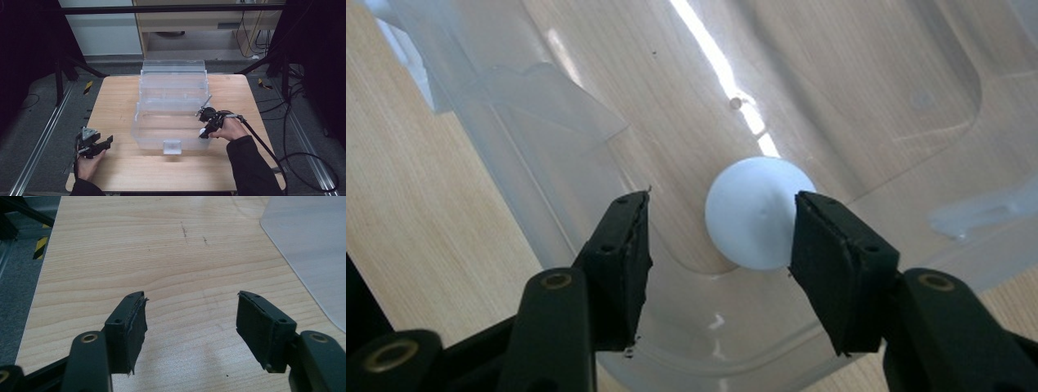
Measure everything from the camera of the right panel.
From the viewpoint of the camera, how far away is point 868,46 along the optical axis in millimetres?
175

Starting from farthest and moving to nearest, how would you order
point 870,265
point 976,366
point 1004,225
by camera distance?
point 1004,225
point 870,265
point 976,366

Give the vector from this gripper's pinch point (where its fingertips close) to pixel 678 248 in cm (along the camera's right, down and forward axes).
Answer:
(-1.6, 2.1, 7.0)

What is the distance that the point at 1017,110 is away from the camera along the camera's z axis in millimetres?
172

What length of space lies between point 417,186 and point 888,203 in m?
0.248

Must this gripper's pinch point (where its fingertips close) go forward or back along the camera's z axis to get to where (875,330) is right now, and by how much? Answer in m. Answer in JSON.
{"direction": "back", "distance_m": 0.040}

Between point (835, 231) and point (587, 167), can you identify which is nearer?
point (835, 231)

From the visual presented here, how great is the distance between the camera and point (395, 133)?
0.191 meters

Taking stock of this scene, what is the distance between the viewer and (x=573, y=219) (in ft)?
0.610

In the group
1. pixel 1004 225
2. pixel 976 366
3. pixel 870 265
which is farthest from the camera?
pixel 1004 225

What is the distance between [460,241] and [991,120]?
10.97 inches

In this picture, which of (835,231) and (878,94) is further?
(878,94)

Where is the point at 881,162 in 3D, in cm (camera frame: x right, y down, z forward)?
(9.5, -1.6, 17.6)

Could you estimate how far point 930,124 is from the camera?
0.571 feet

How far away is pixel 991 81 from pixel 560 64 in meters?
0.215

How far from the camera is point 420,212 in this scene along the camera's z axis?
0.627 ft

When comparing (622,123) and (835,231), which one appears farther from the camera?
(622,123)

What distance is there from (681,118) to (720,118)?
0.065 feet

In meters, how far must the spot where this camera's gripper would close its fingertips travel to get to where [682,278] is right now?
0.080

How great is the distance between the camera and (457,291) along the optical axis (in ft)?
0.626

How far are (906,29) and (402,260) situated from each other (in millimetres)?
289

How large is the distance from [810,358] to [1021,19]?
195 millimetres

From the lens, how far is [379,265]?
0.193 m

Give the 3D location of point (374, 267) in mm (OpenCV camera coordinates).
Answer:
(-174, 39, 193)

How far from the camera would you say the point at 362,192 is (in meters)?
0.193

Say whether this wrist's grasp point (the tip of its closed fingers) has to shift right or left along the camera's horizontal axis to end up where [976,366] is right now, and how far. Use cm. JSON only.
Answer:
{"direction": "right", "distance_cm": 3.0}

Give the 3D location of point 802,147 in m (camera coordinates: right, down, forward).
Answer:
(0.055, -0.024, 0.178)
